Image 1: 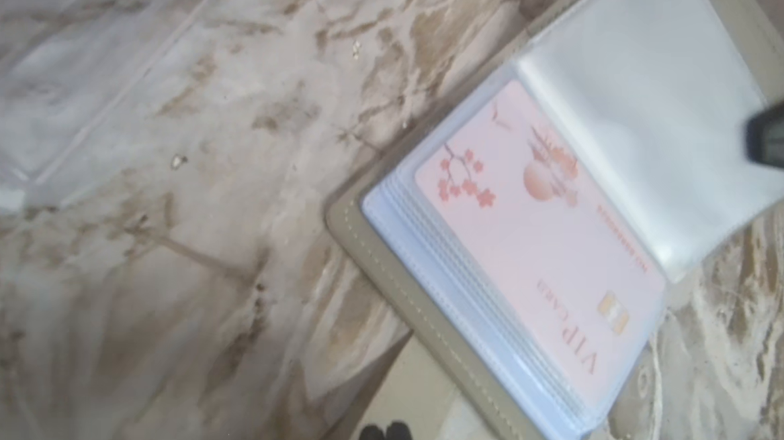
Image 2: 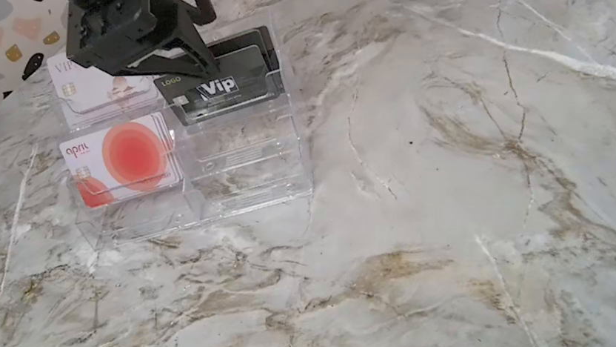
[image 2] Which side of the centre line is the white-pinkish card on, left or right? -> left
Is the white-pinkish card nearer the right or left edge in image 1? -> right
